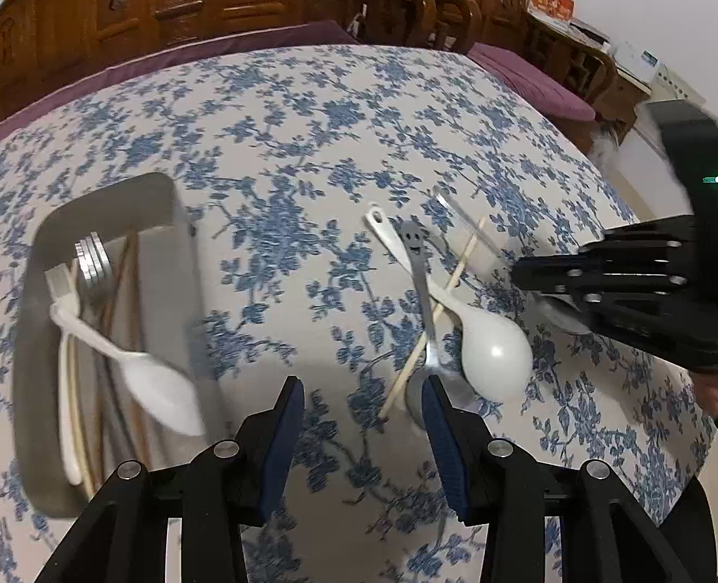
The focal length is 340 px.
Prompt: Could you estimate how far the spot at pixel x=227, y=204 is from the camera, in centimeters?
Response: Looks like 25.7 cm.

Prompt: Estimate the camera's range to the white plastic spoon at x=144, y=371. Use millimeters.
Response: 146 mm from the camera.

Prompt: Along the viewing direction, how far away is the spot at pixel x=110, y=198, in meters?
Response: It's roughly 0.191 m from the lens.

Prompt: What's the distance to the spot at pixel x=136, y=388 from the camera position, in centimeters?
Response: Looks like 14.2 cm.

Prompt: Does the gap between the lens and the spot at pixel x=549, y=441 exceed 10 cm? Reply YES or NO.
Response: YES

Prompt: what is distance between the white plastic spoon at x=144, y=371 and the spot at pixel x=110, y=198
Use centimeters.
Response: My estimate is 13.8 cm.

